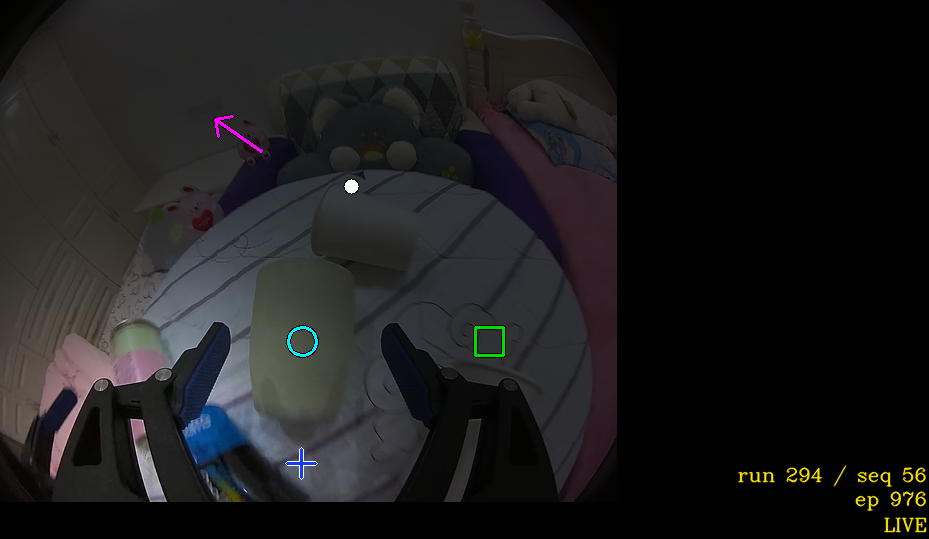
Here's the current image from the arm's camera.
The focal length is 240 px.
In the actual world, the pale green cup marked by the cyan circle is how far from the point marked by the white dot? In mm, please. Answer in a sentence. As the crow flies, the pale green cup marked by the cyan circle to the point marked by the white dot is 230 mm.
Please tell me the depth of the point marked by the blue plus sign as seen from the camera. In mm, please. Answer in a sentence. The camera depth at the point marked by the blue plus sign is 137 mm.
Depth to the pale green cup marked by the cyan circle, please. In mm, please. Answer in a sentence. The z-distance from the camera to the pale green cup marked by the cyan circle is 136 mm.
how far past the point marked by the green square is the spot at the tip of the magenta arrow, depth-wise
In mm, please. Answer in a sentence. The extra depth of the spot at the tip of the magenta arrow over the point marked by the green square is 884 mm.
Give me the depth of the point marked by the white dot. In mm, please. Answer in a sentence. The distance from the camera to the point marked by the white dot is 300 mm.
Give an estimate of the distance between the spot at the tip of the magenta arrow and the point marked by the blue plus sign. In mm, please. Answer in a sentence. Taking depth into account, the spot at the tip of the magenta arrow and the point marked by the blue plus sign are 1365 mm apart.
